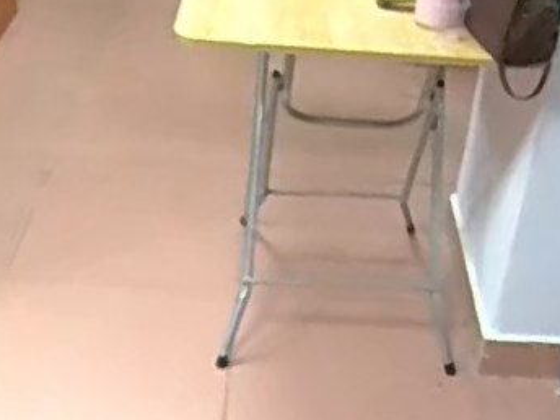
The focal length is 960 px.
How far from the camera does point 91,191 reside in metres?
2.309

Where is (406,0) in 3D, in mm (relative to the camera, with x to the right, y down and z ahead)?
(211, -349, 1607)

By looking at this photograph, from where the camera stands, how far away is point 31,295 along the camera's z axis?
200.4 cm

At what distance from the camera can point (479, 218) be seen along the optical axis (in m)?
1.989

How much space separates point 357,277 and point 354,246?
0.119 m

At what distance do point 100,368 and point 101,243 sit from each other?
32.4 cm

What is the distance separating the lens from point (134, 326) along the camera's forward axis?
1.964m

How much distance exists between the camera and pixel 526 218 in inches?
69.25

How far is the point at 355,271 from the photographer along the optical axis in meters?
2.196

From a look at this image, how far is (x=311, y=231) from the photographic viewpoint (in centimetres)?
224.0

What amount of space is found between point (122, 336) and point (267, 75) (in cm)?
59.7

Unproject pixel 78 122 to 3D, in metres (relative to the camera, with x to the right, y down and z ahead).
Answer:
(-0.560, -0.242, 2.724)

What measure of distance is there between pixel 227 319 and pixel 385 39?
680 millimetres

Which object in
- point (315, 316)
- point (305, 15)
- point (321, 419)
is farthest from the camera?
point (315, 316)

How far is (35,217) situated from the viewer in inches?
87.82

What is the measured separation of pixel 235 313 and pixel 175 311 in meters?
0.150

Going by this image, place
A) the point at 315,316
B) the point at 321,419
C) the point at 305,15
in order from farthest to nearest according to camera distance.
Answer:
1. the point at 315,316
2. the point at 321,419
3. the point at 305,15

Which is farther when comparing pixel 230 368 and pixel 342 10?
pixel 230 368

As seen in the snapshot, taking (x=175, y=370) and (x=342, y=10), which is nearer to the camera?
(x=342, y=10)

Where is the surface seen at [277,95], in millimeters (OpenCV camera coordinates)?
(-4, -215, 1813)

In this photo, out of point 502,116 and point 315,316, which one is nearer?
point 502,116

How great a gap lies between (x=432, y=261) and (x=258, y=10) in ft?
2.676

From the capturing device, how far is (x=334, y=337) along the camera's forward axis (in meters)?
1.948
